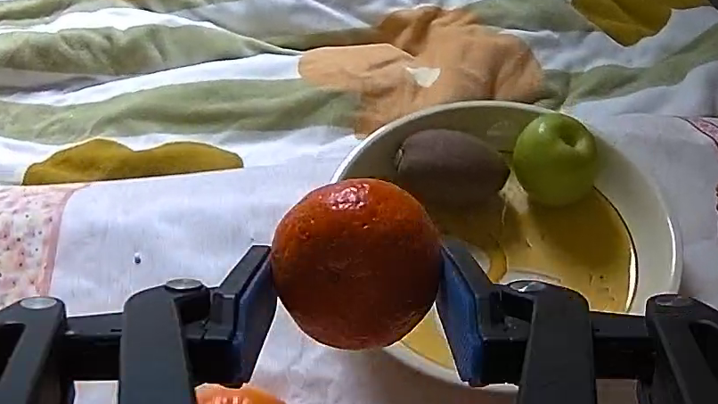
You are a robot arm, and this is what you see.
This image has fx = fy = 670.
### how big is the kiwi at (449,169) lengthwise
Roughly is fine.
Roughly 3 in

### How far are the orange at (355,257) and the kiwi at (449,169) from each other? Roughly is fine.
Roughly 10 in

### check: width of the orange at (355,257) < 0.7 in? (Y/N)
N

